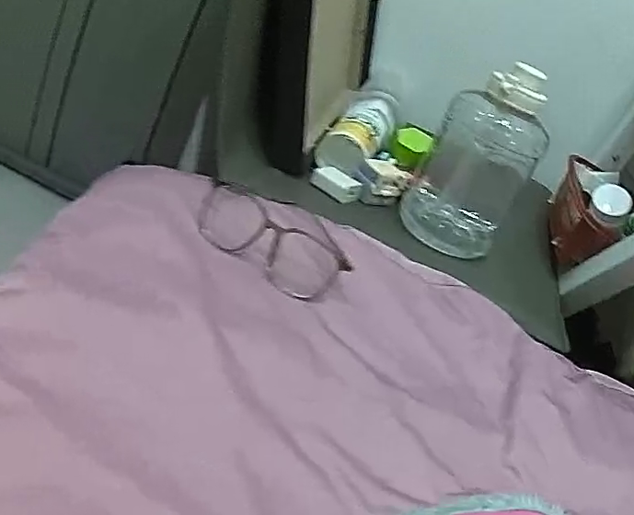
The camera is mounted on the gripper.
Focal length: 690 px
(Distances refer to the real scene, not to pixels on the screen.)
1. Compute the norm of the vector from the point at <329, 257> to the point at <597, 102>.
About 632 mm
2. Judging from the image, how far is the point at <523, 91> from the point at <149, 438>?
About 517 mm
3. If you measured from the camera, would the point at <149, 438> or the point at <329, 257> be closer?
The point at <149, 438>
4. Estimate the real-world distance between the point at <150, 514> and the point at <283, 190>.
About 454 mm
